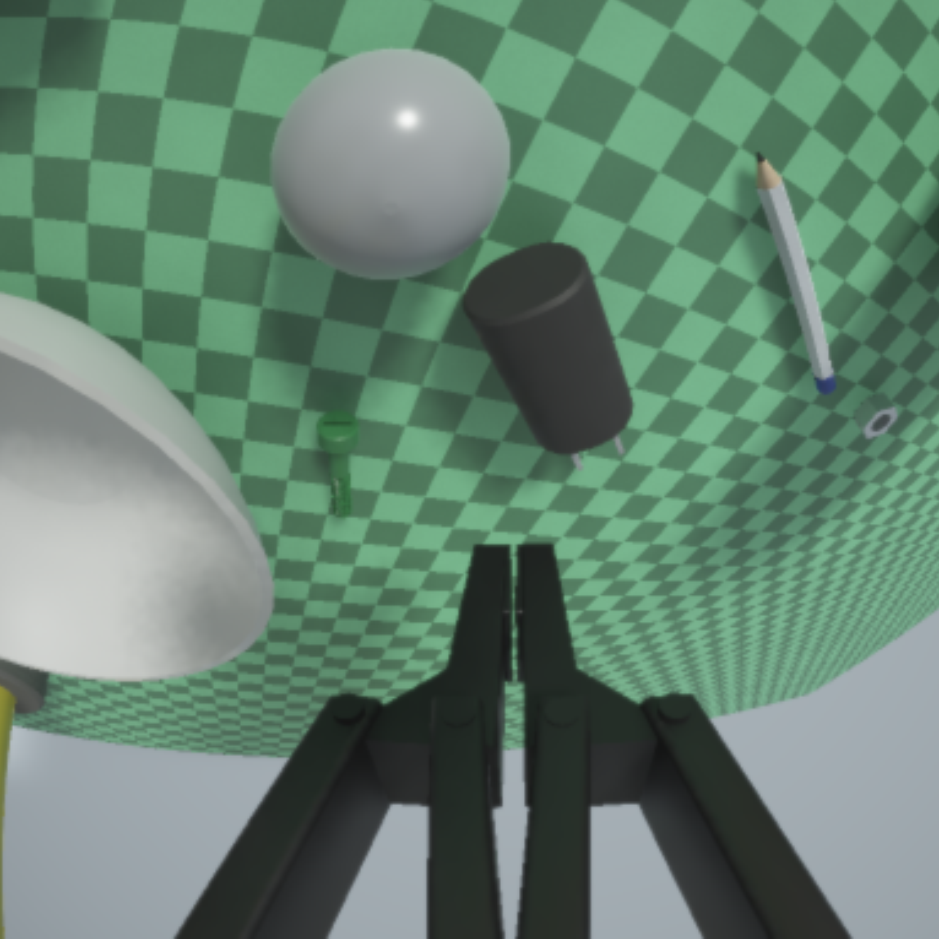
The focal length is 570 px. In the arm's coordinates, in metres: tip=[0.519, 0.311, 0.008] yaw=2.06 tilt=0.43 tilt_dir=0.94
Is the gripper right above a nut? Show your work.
Nut: pixel (871, 410)
Where the gripper would land: (470, 381)
Gap right in the image ≈ 0.150 m
Gap up in the image ≈ -0.031 m
Image right, in the arm's axes = (cos(yaw), sin(yaw)) = (cos(2.06), sin(2.06)) = (-0.470, 0.883)
Image up, in the arm's axes = (-sin(yaw), cos(yaw)) = (-0.883, -0.470)
Move = gap right · image right + gap up · image up = 0.150 · (-0.470, 0.883) + (-0.031) · (-0.883, -0.470) = (-0.043, 0.147) m
Target = tip + move = (0.519, 0.311) + (-0.043, 0.147) = (0.476, 0.458) m
Length of the move = √((-0.043)² + 0.147²) = 0.153 m
Lined up (within 0.02 m)? 0.153 ≥ 0.02, so no
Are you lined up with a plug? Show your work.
Plug: pixel (552, 346)
Where the gripper would land: (470, 381)
Gap right in the image ≈ 0.016 m
Gap up in the image ≈ 0.029 m
Image right, in the arm's axes = (cos(yaw), sin(yaw)) = (cos(2.06), sin(2.06)) = (-0.470, 0.883)
Image up, in the arm's axes = (-sin(yaw), cos(yaw)) = (-0.883, -0.470)
Move = gap right · image right + gap up · image up = 0.016 · (-0.470, 0.883) + 0.029 · (-0.883, -0.470) = (-0.033, 0.000) m
Target = tip + move = (0.519, 0.311) + (-0.033, 0.000) = (0.486, 0.311) m
Length of the move = √((-0.033)² + 0.000²) = 0.033 m
Lined up (within 0.02 m)? 0.033 ≥ 0.02, so no
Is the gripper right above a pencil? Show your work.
Pencil: pixel (795, 270)
Where the gripper would land: (470, 381)
Gap right in the image ≈ 0.086 m
Gap up in the image ≈ 0.032 m
Image right, in the arm's axes = (cos(yaw), sin(yaw)) = (cos(2.06), sin(2.06)) = (-0.470, 0.883)
Image up, in the arm's axes = (-sin(yaw), cos(yaw)) = (-0.883, -0.470)
Move = gap right · image right + gap up · image up = 0.086 · (-0.470, 0.883) + 0.032 · (-0.883, -0.470) = (-0.069, 0.061) m
Target = tip + move = (0.519, 0.311) + (-0.069, 0.061) = (0.450, 0.372) m
Length of the move = √((-0.069)² + 0.061²) = 0.092 m
Lined up (within 0.02 m)? 0.092 ≥ 0.02, so no
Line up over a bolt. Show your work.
Bolt: pixel (339, 440)
Where the gripper would land: (470, 381)
Gap right in the image ≈ -0.036 m
Gap up in the image ≈ -0.002 m
Image right, in the arm's axes = (cos(yaw), sin(yaw)) = (cos(2.06), sin(2.06)) = (-0.470, 0.883)
Image up, in the arm's axes = (-sin(yaw), cos(yaw)) = (-0.883, -0.470)
Move = gap right · image right + gap up · image up = -0.036 · (-0.470, 0.883) + (-0.002) · (-0.883, -0.470) = (0.019, -0.031) m
Target = tip + move = (0.519, 0.311) + (0.019, -0.031) = (0.538, 0.280) m
Length of the move = √(0.019² + (-0.031)²) = 0.036 m
Lined up to begin with (within 0.02 m)? 0.036 ≥ 0.02, so no
